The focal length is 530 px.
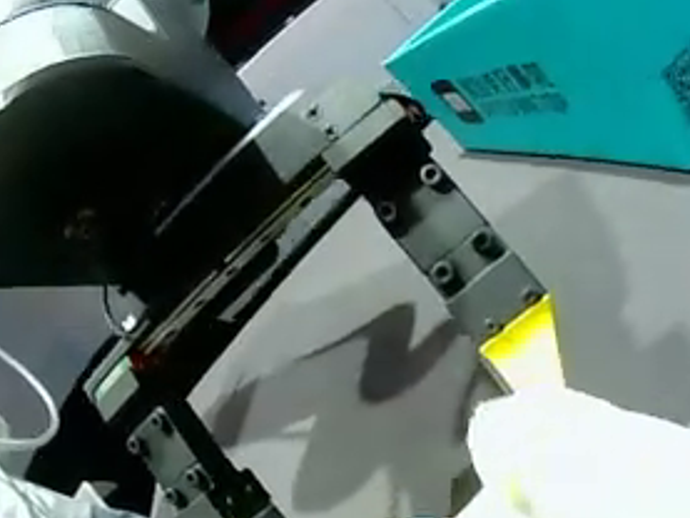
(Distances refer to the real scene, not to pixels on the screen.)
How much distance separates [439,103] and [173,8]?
0.39m

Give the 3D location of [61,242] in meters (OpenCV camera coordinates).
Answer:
(-0.069, -0.006, 0.116)

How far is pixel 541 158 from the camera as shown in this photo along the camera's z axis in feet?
1.40

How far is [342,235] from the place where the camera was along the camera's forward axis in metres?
0.79

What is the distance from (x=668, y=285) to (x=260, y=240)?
18.8cm

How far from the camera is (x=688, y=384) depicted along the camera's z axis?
0.560ft

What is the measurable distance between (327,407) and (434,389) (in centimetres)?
13.4

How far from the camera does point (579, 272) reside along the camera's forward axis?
280 millimetres

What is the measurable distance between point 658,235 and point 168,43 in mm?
247

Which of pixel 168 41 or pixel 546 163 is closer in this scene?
pixel 168 41

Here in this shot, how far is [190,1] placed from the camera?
0.596 ft

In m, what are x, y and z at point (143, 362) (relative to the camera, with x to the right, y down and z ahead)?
(-0.066, 0.031, 0.160)

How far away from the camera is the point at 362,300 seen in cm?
52.8

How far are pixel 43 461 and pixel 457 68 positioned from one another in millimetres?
2798

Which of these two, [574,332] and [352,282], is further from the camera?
[352,282]

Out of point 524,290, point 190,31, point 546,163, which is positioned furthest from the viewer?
point 546,163

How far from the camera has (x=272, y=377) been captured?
0.58 m

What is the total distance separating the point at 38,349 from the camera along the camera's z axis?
2.42 m

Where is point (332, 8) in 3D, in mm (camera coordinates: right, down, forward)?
(-94, -1208, 2354)

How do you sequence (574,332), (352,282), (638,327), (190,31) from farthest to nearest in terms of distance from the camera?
(352,282) → (574,332) → (638,327) → (190,31)

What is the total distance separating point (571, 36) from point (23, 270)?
0.27 meters

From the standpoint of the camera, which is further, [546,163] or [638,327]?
[546,163]

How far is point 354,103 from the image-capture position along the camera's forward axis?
126mm
